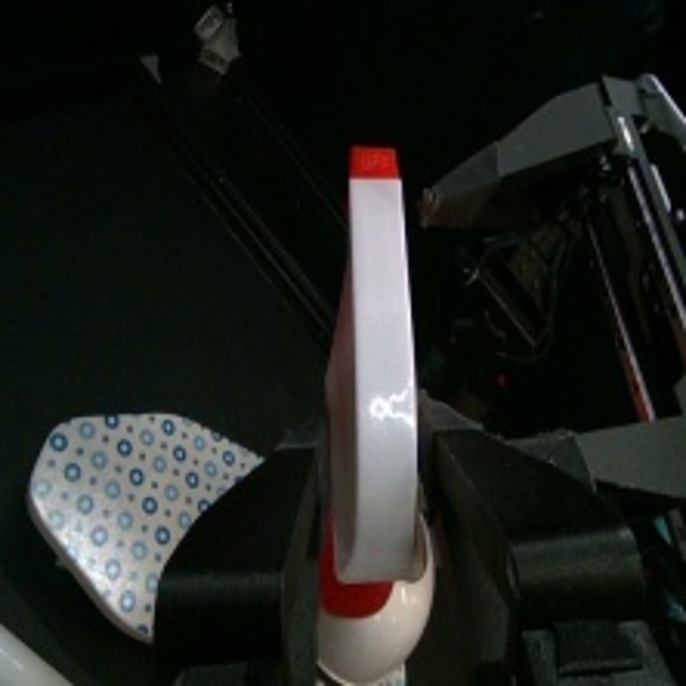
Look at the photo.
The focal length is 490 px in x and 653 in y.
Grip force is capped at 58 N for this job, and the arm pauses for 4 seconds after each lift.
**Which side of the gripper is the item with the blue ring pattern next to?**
The item with the blue ring pattern is next to the left side of the gripper.

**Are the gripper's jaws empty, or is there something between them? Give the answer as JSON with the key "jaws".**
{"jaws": "something between them"}

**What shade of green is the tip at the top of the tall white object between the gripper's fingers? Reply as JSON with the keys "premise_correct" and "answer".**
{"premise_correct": false, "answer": "The tip isn't green; it is red."}

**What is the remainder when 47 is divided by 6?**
The remainder is 5.

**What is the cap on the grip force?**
The grip force is capped at 58 N.

**Find the real distance, not the image one, between the spot at pixel column 84, row 214 and the spot at column 122, row 489. Measure in cm. Reply in plain English.**
roughly 19.2 centimetres

